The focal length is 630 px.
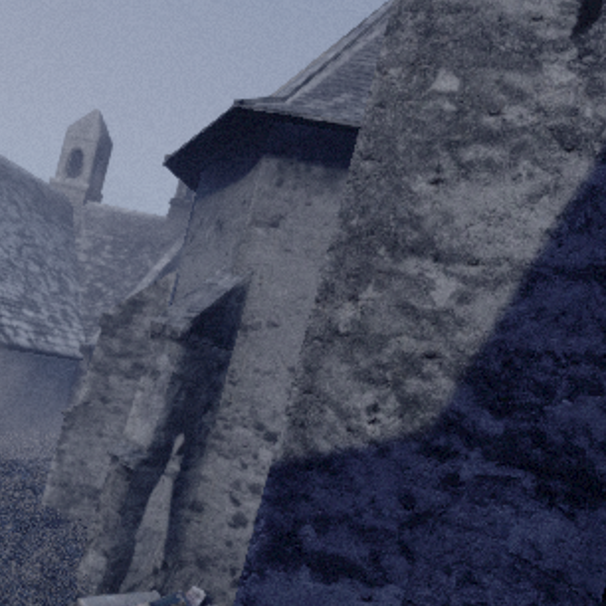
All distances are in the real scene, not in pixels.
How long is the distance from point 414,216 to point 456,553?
94.8 inches

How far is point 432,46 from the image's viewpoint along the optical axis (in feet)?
16.3

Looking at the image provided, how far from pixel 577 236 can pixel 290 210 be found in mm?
5403

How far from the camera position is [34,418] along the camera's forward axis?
59.6 ft

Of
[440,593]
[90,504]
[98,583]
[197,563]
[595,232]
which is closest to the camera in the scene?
[440,593]

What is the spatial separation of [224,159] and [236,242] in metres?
2.38

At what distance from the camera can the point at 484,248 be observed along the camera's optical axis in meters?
4.59

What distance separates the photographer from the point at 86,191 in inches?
1117

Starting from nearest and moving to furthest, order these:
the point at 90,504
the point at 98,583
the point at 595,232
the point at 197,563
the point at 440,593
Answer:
the point at 440,593
the point at 595,232
the point at 98,583
the point at 197,563
the point at 90,504

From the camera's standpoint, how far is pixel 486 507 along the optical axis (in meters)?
4.22

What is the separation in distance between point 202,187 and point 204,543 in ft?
21.7

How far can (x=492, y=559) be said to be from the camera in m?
4.14

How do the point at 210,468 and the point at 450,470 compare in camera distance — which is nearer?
the point at 450,470

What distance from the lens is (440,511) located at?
4269mm

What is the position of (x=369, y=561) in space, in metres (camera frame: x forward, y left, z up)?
(4.29, -0.47, -1.85)

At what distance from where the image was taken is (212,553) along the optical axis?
8.72 metres

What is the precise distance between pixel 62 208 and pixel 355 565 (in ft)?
83.3

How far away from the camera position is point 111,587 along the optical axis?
7.90m

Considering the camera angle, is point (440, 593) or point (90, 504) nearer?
point (440, 593)

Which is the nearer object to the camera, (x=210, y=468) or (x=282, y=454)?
(x=282, y=454)

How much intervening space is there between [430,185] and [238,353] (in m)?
5.05

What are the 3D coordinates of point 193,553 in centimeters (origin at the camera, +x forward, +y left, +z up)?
(877, 161, -368)

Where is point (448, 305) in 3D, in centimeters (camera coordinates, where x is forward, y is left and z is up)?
(456, -103, -5)
